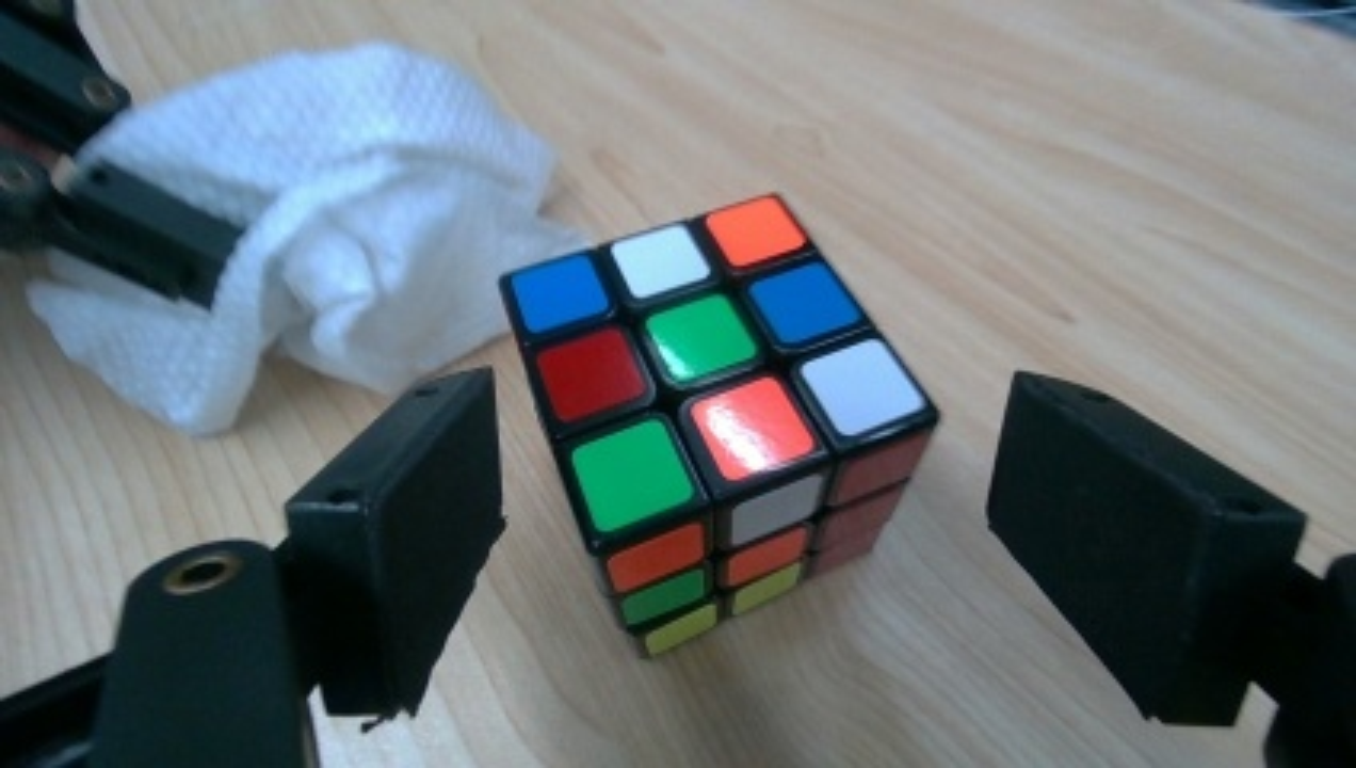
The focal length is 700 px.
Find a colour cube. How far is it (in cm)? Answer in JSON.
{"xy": [737, 411], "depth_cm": 10.0}
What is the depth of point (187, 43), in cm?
29.0
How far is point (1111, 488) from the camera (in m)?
0.075
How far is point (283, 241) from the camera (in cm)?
13.4
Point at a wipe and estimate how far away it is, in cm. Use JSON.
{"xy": [350, 152], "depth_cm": 14.2}
